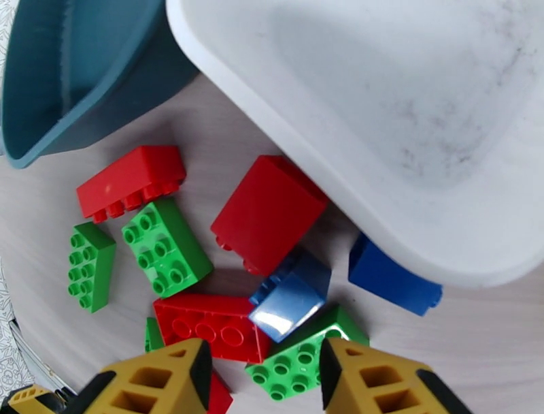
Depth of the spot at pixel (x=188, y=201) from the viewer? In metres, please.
About 0.154 m.

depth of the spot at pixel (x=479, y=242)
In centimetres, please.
The camera is 6.8 cm from the spot at pixel (x=479, y=242).

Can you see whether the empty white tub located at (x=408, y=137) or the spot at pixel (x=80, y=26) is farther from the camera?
The farther one is the spot at pixel (x=80, y=26).

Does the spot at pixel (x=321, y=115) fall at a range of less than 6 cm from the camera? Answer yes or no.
no

